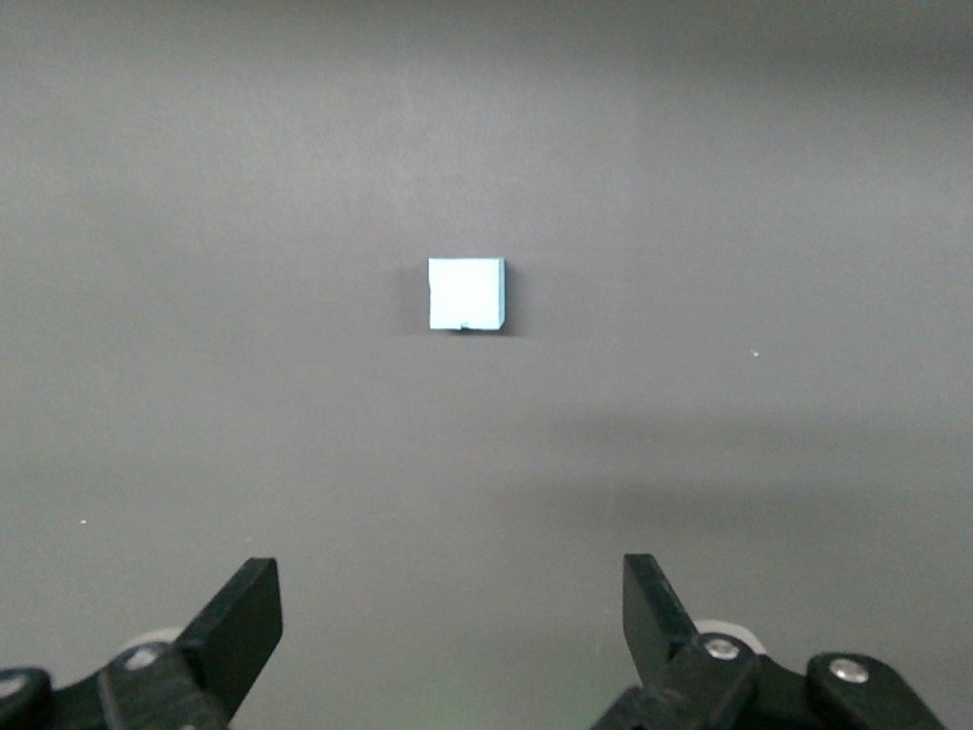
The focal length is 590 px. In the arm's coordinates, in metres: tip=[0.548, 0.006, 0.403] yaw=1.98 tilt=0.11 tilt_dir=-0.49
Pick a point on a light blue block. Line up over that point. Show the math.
Light blue block: pixel (464, 285)
Where the gripper would land: (518, 368)
Gap right in the picture ≈ -0.044 m
Gap up in the picture ≈ 0.081 m
Picture right, in the arm's axes = (cos(yaw), sin(yaw)) = (cos(1.98), sin(1.98)) = (-0.398, 0.917)
Picture up, in the arm's axes = (-sin(yaw), cos(yaw)) = (-0.917, -0.398)
Move = gap right × picture right + gap up × picture up = -0.044 × (-0.398, 0.917) + 0.081 × (-0.917, -0.398) = (-0.057, -0.073) m
Goal = tip + move = (0.548, 0.006) + (-0.057, -0.073) = (0.491, -0.067) m
Length of the move = √((-0.057)² + (-0.073)²) = 0.093 m
Lined up already (within 0.02 m)? 0.093 ≥ 0.02, so no
